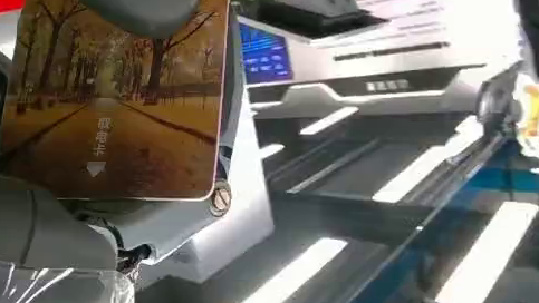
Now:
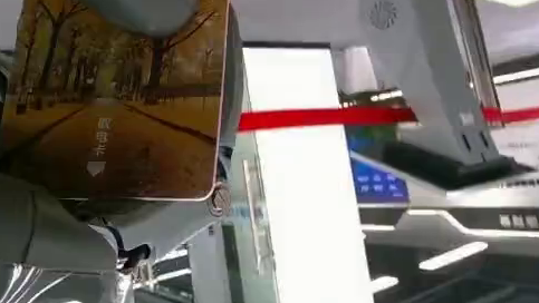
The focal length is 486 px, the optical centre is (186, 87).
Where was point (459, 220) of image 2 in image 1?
[334, 90]
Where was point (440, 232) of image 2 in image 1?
[318, 102]
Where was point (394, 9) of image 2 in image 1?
out of view
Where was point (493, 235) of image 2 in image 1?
[361, 100]
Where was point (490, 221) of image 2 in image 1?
[359, 88]
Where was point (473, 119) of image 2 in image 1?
out of view
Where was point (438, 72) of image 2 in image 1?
out of view
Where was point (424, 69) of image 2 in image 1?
out of view
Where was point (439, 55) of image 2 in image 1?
out of view
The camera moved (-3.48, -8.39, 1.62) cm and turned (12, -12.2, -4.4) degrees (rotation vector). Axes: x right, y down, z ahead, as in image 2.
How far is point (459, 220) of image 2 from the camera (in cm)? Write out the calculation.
Match in image 1: (334, 90)
Lens distortion: small
Corrected for the turn = (334, 90) rotated by (-12, 12.2, 4.4) degrees = (458, 216)
Shift in y = 216 - 220 = -4 px, too small to triangulate
Depth by eye: about 745.0 cm
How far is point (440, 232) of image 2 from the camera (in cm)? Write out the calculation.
Match in image 1: (318, 102)
Lens distortion: small
Corrected for the turn = (318, 102) rotated by (-12, 12.2, 4.4) degrees = (439, 228)
Shift in y = 228 - 232 = -4 px, too small to triangulate
Depth by eye: about 768.8 cm
